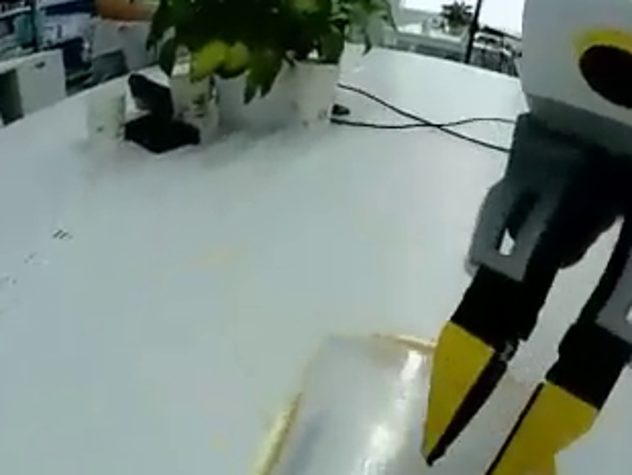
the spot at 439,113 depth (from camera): 82.6 centimetres
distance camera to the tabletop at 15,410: 21.9 centimetres
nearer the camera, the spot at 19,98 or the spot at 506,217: the spot at 506,217
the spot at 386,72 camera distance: 118.0 centimetres
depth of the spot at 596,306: 11.3 centimetres
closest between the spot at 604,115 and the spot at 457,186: the spot at 604,115
